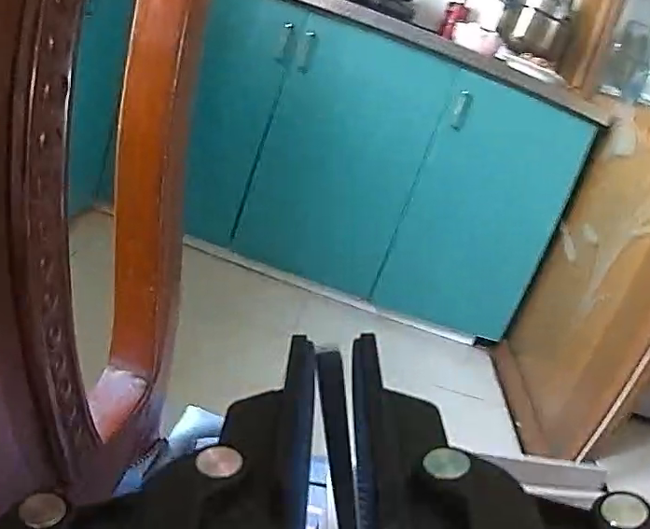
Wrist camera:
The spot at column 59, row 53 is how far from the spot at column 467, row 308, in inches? Best guess: 62.5 in.
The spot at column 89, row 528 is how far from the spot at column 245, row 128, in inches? Best guess: 58.0 in.
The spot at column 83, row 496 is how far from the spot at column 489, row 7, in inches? Best guess: 76.0 in.
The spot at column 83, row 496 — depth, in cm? I'd estimate 23.1 cm.
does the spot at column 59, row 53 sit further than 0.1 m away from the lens Yes.
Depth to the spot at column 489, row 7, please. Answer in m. 1.758 m.
